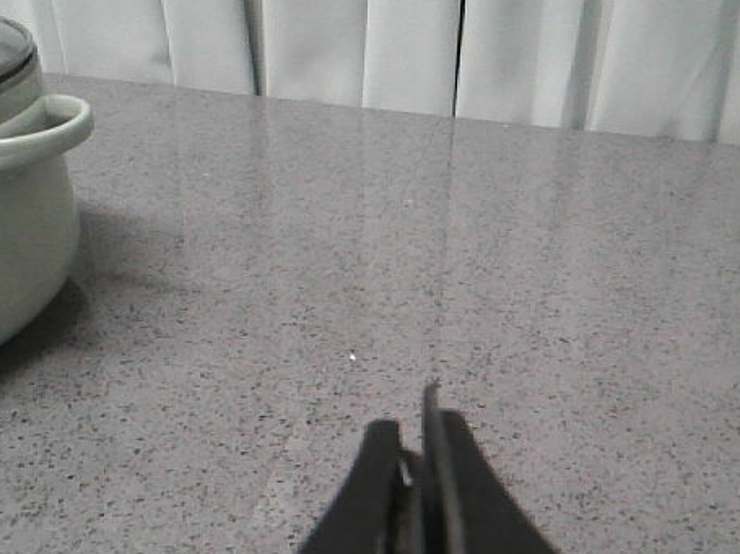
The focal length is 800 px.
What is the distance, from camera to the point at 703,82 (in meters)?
0.703

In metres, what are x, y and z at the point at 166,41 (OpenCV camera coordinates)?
(-0.202, -0.235, 0.806)

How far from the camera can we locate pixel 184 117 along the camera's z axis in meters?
0.742

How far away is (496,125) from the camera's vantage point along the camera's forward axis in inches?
29.62

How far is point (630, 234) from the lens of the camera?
1.846 ft

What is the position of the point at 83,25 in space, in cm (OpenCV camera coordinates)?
(-28.6, -25.2, 81.4)

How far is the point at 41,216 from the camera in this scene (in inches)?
15.94

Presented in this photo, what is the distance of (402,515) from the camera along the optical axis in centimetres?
8.9

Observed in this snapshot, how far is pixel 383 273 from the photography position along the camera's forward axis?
0.506 meters

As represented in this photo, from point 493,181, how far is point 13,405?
392 millimetres

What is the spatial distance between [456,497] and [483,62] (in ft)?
2.295

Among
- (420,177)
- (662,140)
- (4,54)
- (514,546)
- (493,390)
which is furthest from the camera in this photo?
(662,140)

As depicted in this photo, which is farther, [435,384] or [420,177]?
[420,177]

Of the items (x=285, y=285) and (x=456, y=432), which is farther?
(x=285, y=285)

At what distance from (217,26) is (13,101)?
438 mm

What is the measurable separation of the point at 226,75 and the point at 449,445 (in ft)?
2.485

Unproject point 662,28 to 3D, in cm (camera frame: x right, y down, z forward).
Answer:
(25.5, -21.6, 68.6)

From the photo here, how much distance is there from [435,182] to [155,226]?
0.218m

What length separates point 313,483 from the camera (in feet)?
1.141

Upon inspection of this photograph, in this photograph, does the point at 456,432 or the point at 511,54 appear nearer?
the point at 456,432

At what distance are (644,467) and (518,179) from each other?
327 millimetres

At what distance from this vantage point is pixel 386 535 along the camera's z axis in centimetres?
8.3

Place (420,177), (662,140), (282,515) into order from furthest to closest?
(662,140)
(420,177)
(282,515)
